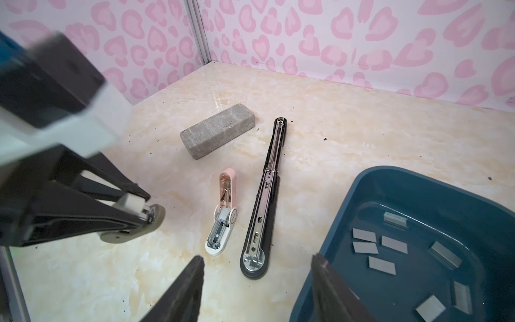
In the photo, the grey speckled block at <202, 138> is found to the left of the gripper.
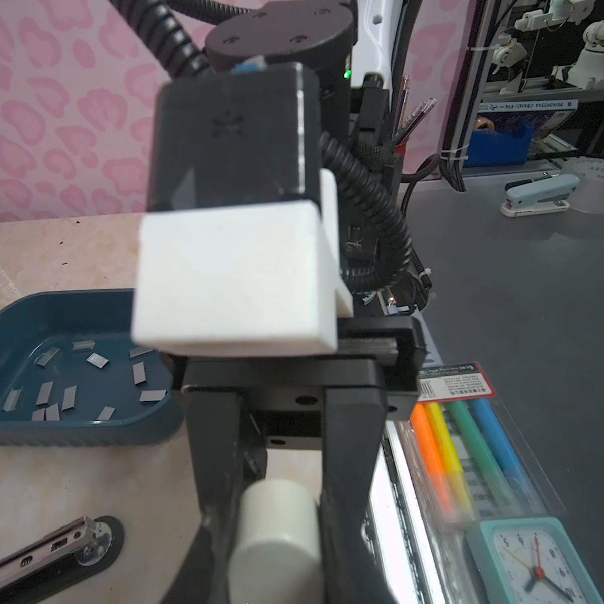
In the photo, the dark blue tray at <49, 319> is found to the left of the gripper.
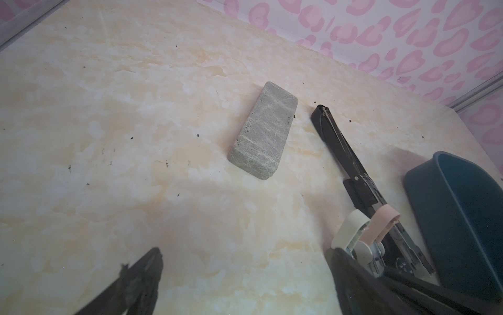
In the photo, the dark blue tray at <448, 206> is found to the right of the gripper.
